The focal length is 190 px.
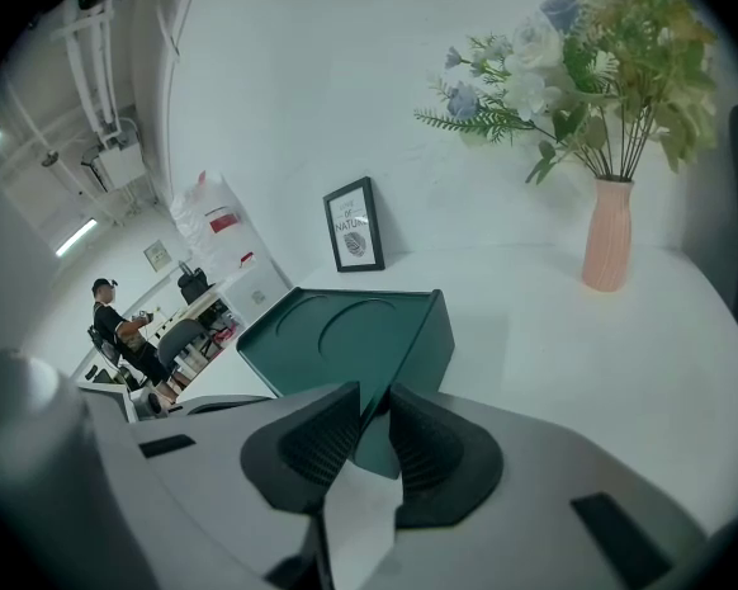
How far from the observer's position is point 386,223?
42.1 cm

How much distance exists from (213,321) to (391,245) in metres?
3.06

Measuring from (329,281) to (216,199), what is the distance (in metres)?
0.76

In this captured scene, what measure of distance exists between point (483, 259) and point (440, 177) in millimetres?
165

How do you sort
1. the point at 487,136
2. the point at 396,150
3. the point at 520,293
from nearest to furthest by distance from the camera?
the point at 487,136
the point at 520,293
the point at 396,150

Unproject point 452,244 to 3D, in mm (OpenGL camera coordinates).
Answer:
(168, 103, -362)

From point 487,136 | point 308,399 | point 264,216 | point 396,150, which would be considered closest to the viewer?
point 308,399

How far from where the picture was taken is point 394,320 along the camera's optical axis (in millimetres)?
168

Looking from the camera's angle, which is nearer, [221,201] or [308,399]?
[308,399]

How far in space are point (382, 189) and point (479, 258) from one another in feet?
0.79

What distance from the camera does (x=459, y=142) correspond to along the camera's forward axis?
239 mm

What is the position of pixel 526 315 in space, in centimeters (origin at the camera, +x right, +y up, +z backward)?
(18.1, -2.5, -18.2)

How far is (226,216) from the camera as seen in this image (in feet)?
2.45

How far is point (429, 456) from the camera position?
67 millimetres

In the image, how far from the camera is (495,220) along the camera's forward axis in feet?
0.94

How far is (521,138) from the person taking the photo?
0.599 ft

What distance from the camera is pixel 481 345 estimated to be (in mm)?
185

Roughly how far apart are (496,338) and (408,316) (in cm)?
10.8

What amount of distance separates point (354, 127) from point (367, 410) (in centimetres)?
45.3

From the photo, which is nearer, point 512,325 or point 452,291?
point 512,325

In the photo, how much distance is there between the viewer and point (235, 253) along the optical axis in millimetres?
817

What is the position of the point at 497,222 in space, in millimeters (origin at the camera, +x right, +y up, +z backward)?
(226, 126, -285)

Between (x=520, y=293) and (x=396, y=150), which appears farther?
(x=396, y=150)
